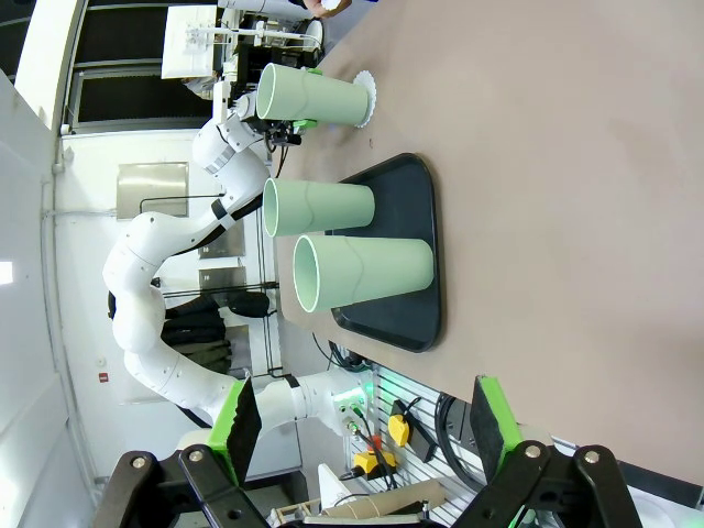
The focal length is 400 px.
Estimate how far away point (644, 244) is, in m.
0.244
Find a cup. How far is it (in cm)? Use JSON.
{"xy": [338, 270], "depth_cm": 41.5}
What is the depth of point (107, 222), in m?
3.539
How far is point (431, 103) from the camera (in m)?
0.458
